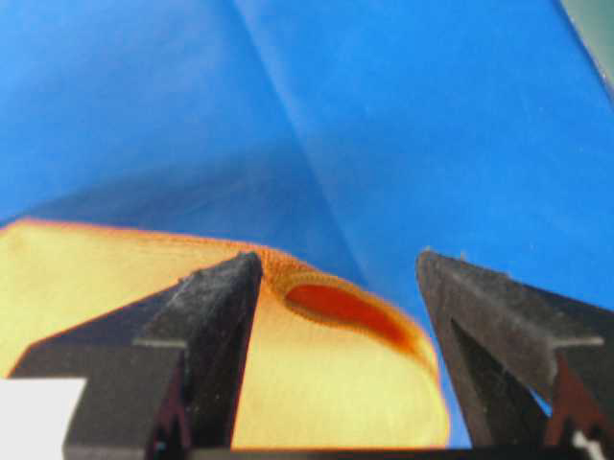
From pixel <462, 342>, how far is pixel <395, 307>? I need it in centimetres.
16.3 centimetres

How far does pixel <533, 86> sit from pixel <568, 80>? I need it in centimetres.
2.0 centimetres

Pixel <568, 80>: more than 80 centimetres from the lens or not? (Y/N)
N

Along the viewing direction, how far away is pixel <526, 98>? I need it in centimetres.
33.0 centimetres

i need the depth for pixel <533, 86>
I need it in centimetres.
33.3 centimetres

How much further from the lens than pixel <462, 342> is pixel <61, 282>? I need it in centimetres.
15.2 centimetres

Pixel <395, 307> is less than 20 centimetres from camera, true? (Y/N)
N

